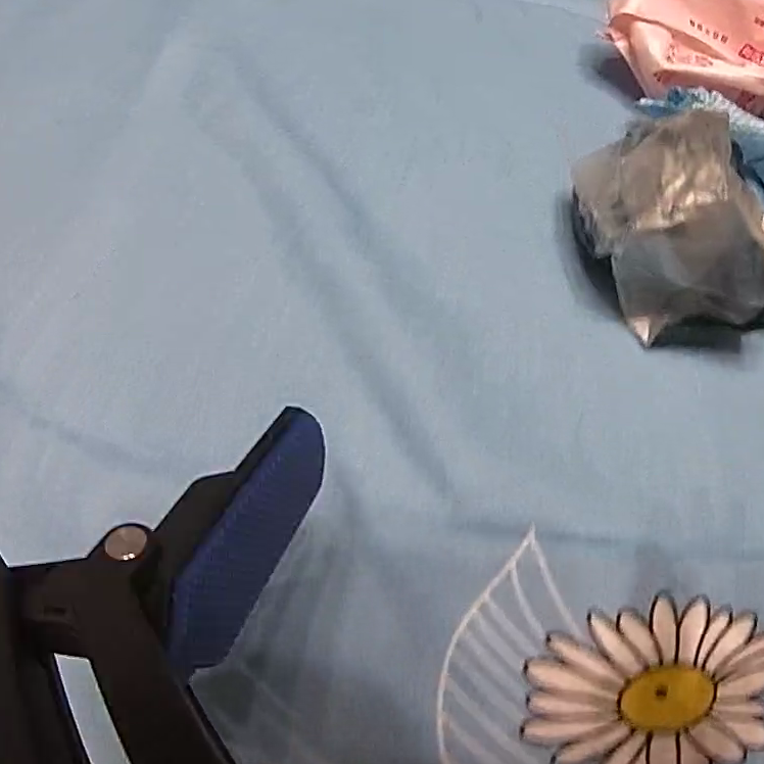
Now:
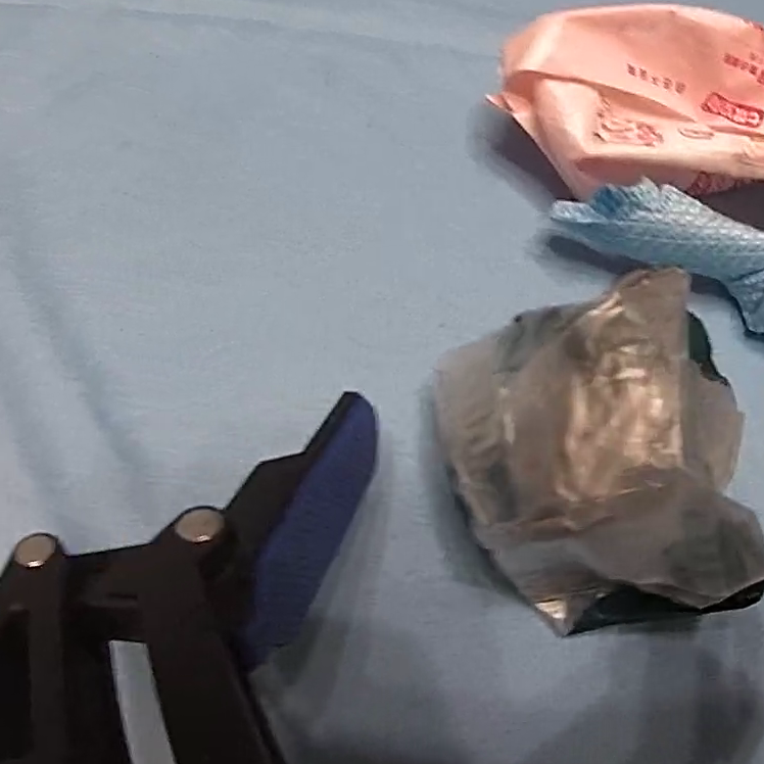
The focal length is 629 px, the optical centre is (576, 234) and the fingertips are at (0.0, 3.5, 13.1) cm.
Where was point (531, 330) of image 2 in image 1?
[638, 132]
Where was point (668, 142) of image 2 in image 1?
[716, 66]
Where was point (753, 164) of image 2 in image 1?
out of view
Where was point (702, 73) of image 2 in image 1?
[739, 29]
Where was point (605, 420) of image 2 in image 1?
[685, 170]
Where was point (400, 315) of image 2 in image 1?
[541, 155]
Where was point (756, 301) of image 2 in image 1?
out of view
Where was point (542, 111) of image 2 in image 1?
[634, 41]
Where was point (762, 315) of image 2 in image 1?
out of view
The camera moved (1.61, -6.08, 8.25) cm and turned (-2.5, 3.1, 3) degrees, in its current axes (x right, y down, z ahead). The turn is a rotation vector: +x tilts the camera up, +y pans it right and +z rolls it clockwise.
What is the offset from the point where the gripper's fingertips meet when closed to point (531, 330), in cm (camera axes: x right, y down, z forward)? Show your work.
Same point in image 1: (638, 132)
Lens distortion: small
Without the rotation = (638, 132) rotated by (2.5, -3.1, -3) degrees = (598, 102)
Disparity in y = 102 - 330 = -228 px
Pixels from centre = 102 - 234 = -132 px
Depth = (focal length * move down - pixels from centre * move ahead) / disparity = (629 * (-6.08) - (-132) * 8.25) / (-228) = (-3824.32 - (-1089)) / (-228) = -2735.32 / (-228) = 12.0 cm
Right of the camera = (x - centre x) * depth / focal length = (531 - 576) * 12.0 / 629 = -0.9 cm
Down from the camera = (y - centre y) * depth / focal length = (330 - 234) * 12.0 / 629 = 1.8 cm
From the fingertips = (right, down, depth) - fingertips = (-0.9, 1.8, 12.0) - (0.0, 3.5, 13.1) = (-0.9, -1.7, -1.1) cm
Is that point where the fingertips would close? no
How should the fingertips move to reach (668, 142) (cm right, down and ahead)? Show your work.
Same point in image 1: (716, 66)
Lens distortion: too large to triangulate
Estimated depth ~ 18.0 cm
Right of the camera = (x - centre x) * depth / focal length = (668 - 576) * 18.0 / 629 = 2.6 cm
Down from the camera = (y - centre y) * depth / focal length = (142 - 234) * 18.0 / 629 = -2.6 cm
From the fingertips = (right, down, depth) - fingertips = (2.6, -2.6, 18.0) - (0.0, 3.5, 13.1) = (2.6, -6.1, 4.9) cm
Is that point where the fingertips would close? no
